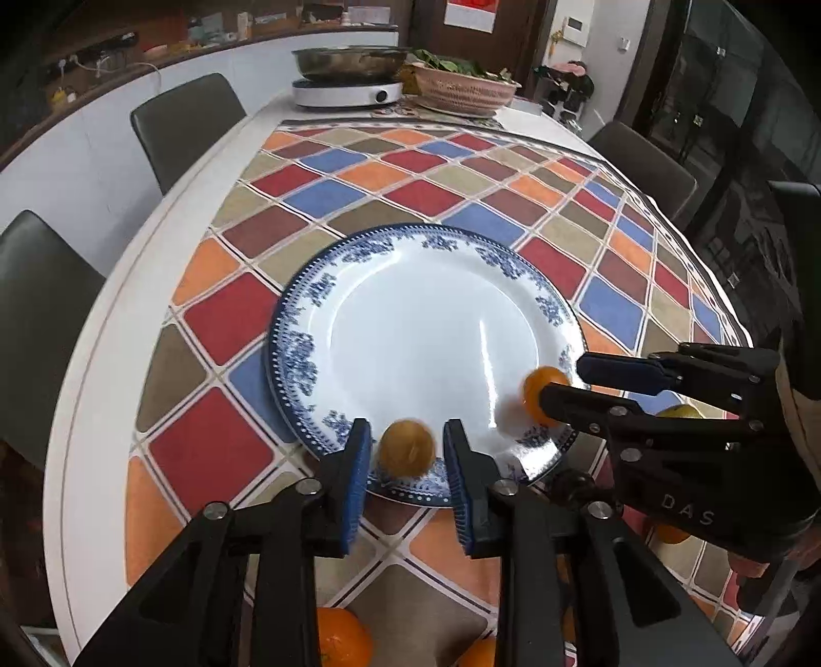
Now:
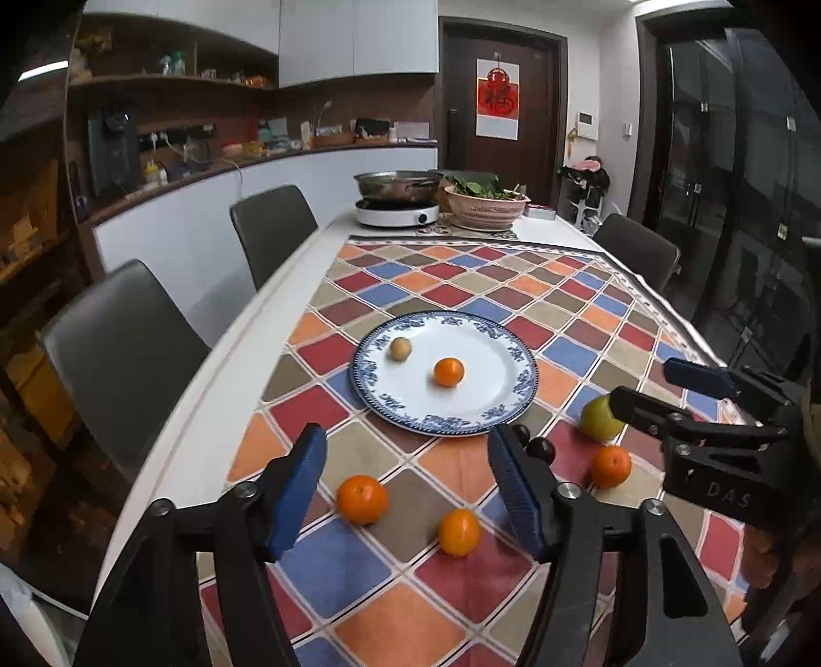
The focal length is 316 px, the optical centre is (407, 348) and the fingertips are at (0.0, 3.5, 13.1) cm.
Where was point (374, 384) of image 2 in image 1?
[311, 389]
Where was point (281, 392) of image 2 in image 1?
[161, 410]
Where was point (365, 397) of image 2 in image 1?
[293, 420]
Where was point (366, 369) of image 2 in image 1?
[293, 353]
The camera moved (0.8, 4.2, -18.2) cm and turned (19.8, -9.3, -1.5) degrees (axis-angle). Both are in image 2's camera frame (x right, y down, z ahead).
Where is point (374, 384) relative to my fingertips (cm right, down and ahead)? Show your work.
Same point in image 1: (311, 389)
Lens distortion: small
Corrected for the turn = (311, 389) rotated by (-19.8, 9.3, 1.5) degrees = (355, 504)
Parallax in y = 504 - 384 = 120 px
Pixels from centre = 504 - 348 = 156 px
Depth = (focal length * move down - pixels from centre * move ahead) / parallax = (316 * 4.2 - 156 * (-18.2)) / 120 = (1327.2 - (-2839.2)) / 120 = 4166.4 / 120 = 34.7 cm
Right of the camera = (x - centre x) * depth / focal length = (374 - 407) * 34.7 / 316 = -3.6 cm
Down from the camera = (y - centre y) * depth / focal length = (384 - 348) * 34.7 / 316 = 4.0 cm
Offset = (right, down, depth) - fingertips = (-3.6, 4.0, 34.7) - (0.0, 3.5, 13.1) = (-3.6, 0.5, 21.6) cm
Is that point where the fingertips would close? no
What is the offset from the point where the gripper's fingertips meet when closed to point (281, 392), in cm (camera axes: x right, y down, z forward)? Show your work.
Same point in image 1: (161, 410)
Lens distortion: large, but it has little effect on this depth
Corrected for the turn = (161, 410) rotated by (-19.8, 9.3, 1.5) degrees = (207, 516)
Parallax in y = 516 - 392 = 124 px
Pixels from centre = 516 - 348 = 168 px
Depth = (focal length * move down - pixels from centre * move ahead) / parallax = (316 * 4.2 - 168 * (-18.2)) / 124 = (1327.2 - (-3057.6)) / 124 = 4384.8 / 124 = 35.4 cm
Right of the camera ≈ -15.0 cm
Down from the camera ≈ 5.2 cm
Offset = (right, down, depth) - fingertips = (-15.0, 5.2, 35.4) - (0.0, 3.5, 13.1) = (-15.0, 1.7, 22.3) cm
Is that point where the fingertips would close? no
